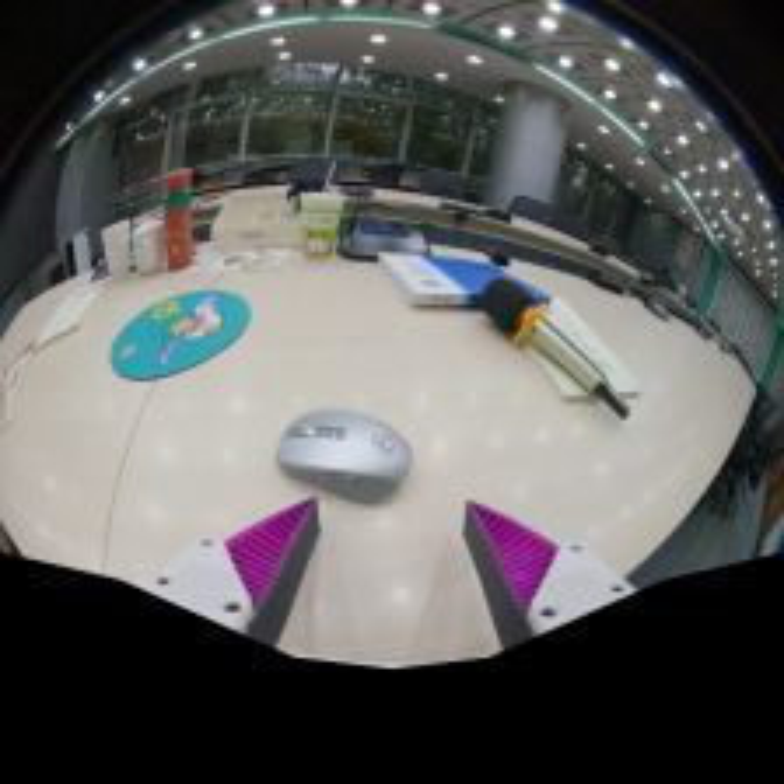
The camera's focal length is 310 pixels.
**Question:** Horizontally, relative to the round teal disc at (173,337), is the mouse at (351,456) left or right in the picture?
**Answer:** Right.

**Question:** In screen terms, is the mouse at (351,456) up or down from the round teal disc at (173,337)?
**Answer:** Down.

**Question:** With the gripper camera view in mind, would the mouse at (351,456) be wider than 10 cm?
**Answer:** Nope.

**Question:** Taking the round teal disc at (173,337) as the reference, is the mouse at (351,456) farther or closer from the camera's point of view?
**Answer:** Closer.

